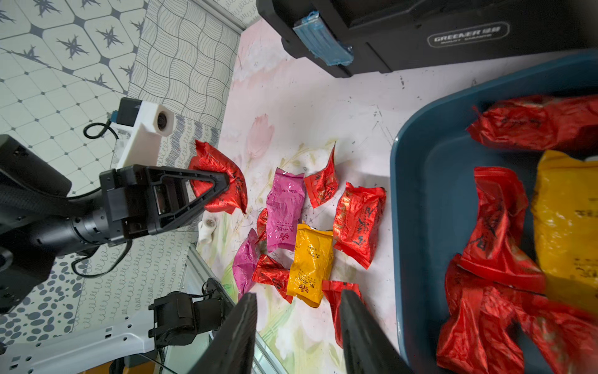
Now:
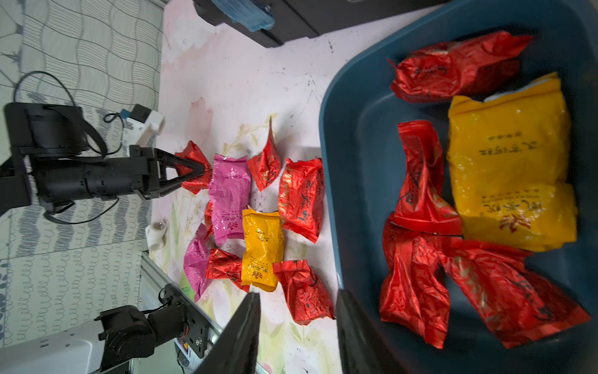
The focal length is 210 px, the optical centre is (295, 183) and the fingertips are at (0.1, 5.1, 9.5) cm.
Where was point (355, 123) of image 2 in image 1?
[423, 159]
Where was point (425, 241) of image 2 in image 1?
[498, 292]
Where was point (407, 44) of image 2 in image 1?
[496, 93]
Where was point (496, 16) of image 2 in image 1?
out of view
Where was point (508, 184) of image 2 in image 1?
out of view
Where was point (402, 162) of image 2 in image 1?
[474, 205]
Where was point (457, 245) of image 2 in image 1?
[541, 304]
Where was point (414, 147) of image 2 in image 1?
[492, 193]
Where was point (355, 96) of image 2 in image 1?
[428, 134]
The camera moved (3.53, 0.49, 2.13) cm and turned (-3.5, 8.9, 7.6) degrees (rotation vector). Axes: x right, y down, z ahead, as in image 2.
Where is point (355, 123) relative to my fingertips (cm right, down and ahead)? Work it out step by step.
Same point in image 1: (423, 159)
Lens distortion: small
With the camera's turn undone = (423, 159) rotated by (3.5, -8.9, -7.6) degrees = (378, 135)
Disparity in x = 378 - 355 = 23 px
Pixels from centre = 378 - 295 = 83 px
Depth = (focal length × move right - pixels from centre × move ahead) / disparity = (210 × 3.53 - 83 × 2.13) / 23 = (741.3 - 176.79) / 23 = 564.51 / 23 = 24.5 cm
Right of the camera ≈ 7.0 cm
Down from the camera ≈ -6.5 cm
Offset = (right, down, depth) - fingertips = (7.0, -6.5, 24.5) - (0.1, 5.1, 9.5) = (6.9, -11.6, 15.0) cm
Is that point where the fingertips would close? no
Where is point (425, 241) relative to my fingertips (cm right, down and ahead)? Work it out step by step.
Same point in image 1: (498, 292)
Lens distortion: small
With the camera's turn undone = (498, 292) rotated by (3.5, -8.9, -7.6) degrees = (449, 243)
Disparity in x = 449 - 425 = 24 px
Pixels from centre = 449 - 295 = 154 px
Depth = (focal length × move right - pixels from centre × move ahead) / disparity = (210 × 3.53 - 154 × 2.13) / 24 = (741.3 - 328.02) / 24 = 413.28 / 24 = 17.2 cm
Right of the camera ≈ 10.6 cm
Down from the camera ≈ 4.5 cm
Offset = (right, down, depth) - fingertips = (10.6, 4.5, 17.2) - (0.1, 5.1, 9.5) = (10.5, -0.6, 7.7) cm
Is that point where the fingertips would close? no
